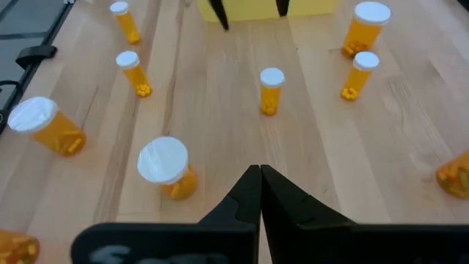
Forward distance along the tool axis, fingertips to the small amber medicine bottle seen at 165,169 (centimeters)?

Estimated 8.4 centimeters.

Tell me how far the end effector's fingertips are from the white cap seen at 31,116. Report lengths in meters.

Approximately 0.262 meters.

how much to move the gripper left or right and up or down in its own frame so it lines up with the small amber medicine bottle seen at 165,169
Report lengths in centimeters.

Move 7.2 centimeters left and 4.6 centimeters down.

